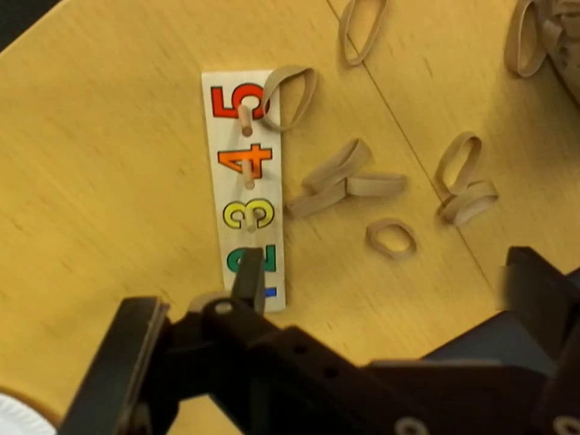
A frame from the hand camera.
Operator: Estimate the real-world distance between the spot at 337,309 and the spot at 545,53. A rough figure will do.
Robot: 11 inches
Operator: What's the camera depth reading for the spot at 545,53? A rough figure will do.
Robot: 13 inches
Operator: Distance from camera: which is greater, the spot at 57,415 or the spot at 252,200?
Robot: the spot at 57,415
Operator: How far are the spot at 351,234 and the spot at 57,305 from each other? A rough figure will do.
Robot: 10 inches
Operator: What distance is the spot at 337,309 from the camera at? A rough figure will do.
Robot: 17 inches
